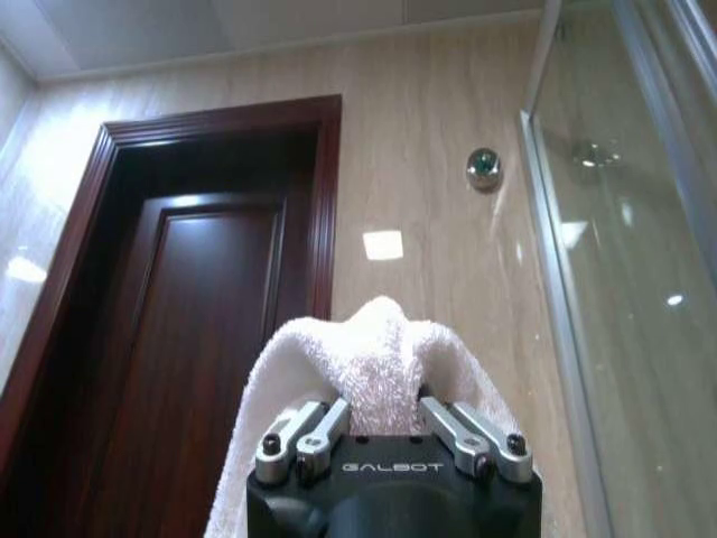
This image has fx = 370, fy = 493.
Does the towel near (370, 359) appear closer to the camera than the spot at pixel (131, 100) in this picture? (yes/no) yes
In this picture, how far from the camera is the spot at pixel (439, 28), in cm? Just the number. 122.5
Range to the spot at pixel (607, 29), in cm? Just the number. 63.8
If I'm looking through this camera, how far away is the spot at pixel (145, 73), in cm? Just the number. 134.7
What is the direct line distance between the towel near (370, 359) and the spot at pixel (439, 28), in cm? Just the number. 126.6
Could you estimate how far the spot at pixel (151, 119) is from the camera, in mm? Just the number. 1212
